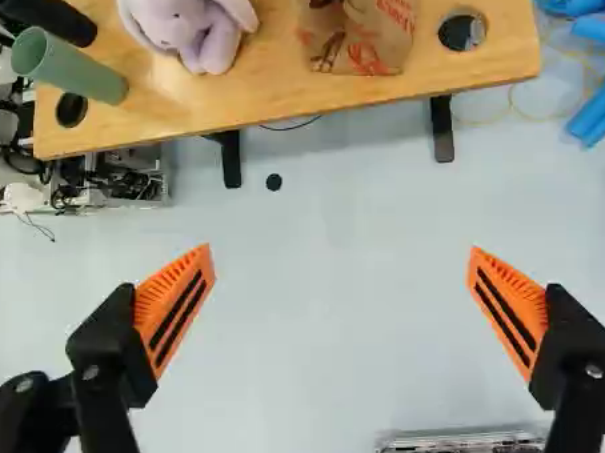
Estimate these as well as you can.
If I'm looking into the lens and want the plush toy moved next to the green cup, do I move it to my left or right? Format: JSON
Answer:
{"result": "right"}
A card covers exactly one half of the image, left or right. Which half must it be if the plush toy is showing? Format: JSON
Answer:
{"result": "right"}
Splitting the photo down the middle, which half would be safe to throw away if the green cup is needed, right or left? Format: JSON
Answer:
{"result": "right"}
